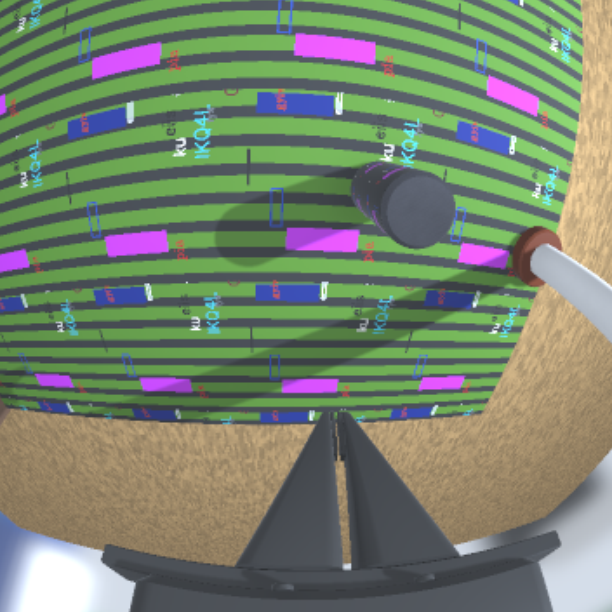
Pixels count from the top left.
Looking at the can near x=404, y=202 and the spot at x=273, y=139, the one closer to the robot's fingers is the can near x=404, y=202.
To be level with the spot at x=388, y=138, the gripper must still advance 28.6 cm.
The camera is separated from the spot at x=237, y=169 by 30.4 cm.
